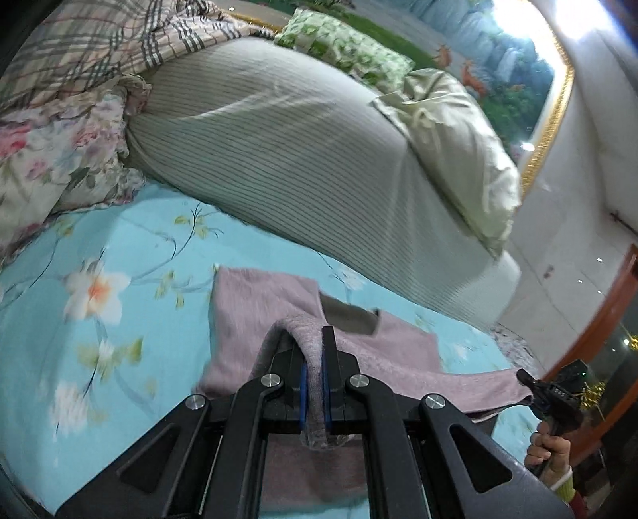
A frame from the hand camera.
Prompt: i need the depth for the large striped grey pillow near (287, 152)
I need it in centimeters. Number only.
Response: 41.3

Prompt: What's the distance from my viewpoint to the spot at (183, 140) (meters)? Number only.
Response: 0.372

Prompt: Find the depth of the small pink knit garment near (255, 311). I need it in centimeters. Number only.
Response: 31.8

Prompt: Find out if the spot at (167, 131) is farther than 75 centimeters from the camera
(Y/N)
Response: N

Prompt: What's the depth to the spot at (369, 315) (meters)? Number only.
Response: 0.469

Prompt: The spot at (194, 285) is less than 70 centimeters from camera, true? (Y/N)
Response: Y

